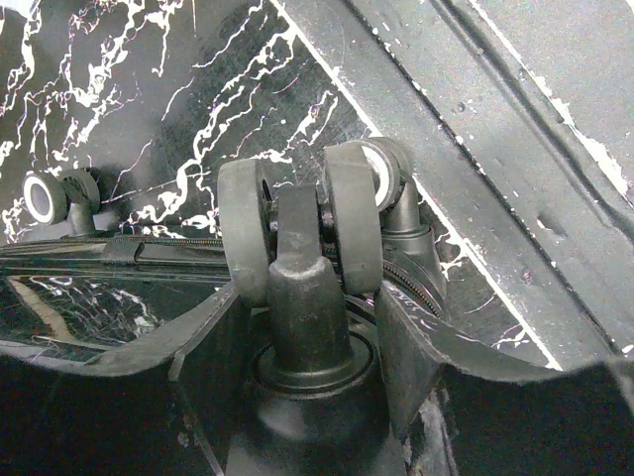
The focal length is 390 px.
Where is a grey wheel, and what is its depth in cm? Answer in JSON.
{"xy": [349, 176], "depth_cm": 12.6}
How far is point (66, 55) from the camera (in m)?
0.385
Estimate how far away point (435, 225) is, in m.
0.304
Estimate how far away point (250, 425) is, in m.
0.119
